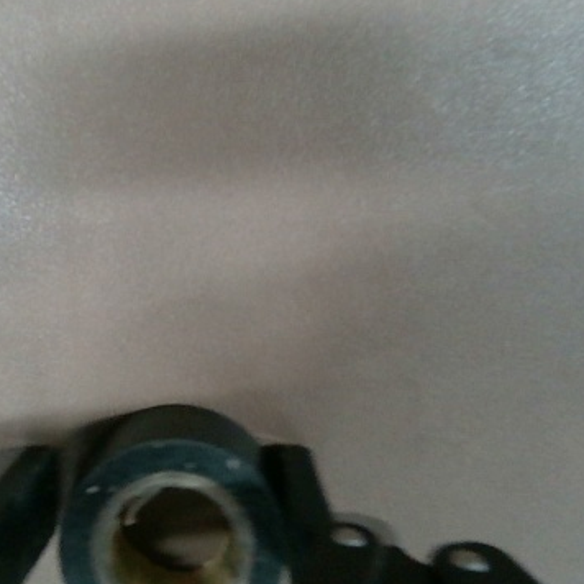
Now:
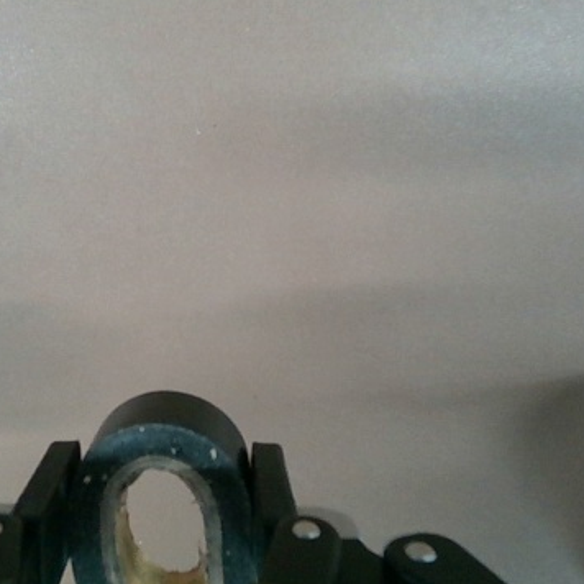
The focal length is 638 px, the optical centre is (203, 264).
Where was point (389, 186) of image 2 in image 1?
out of view
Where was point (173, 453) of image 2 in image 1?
moved
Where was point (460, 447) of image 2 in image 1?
out of view
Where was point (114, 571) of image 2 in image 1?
moved
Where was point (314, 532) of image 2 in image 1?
on the gripper
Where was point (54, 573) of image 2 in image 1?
on the gripper
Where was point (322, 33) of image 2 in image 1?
out of view
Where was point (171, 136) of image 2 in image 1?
out of view
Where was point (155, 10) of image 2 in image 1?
out of view
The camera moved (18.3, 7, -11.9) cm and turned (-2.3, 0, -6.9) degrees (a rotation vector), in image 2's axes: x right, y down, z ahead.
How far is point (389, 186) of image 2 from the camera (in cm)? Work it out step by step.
Same point in image 1: out of view, so can't triangulate
Depth by eye ~ 26.9 cm
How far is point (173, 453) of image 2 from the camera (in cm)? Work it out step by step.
Same point in image 1: it moved, so can't triangulate
Depth by eye ~ 13.6 cm
